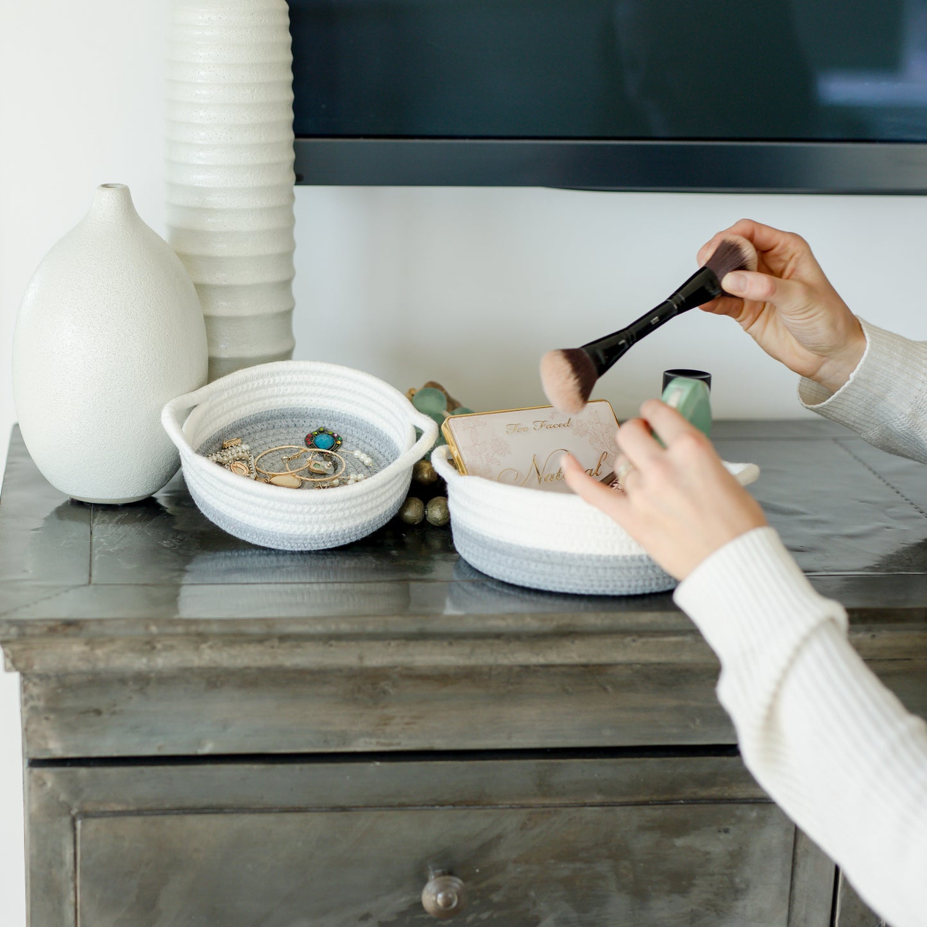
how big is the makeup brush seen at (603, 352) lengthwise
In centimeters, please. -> 18.6
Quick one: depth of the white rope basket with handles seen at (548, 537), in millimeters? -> 1164
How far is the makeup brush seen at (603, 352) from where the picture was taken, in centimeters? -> 113.0
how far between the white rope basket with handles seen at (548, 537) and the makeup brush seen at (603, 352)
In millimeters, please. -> 146
